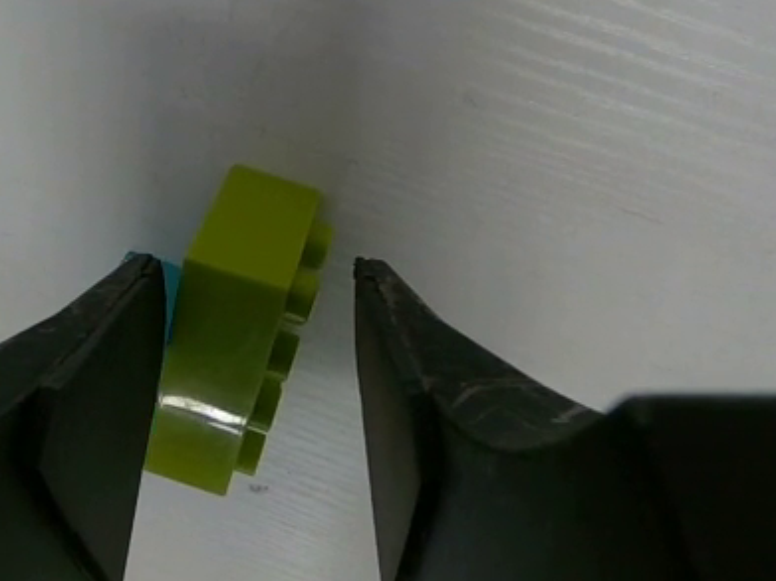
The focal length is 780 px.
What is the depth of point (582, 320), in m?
0.162
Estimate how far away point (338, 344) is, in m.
0.182
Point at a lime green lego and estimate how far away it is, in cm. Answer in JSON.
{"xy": [243, 330], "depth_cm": 14.0}
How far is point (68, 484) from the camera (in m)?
0.084
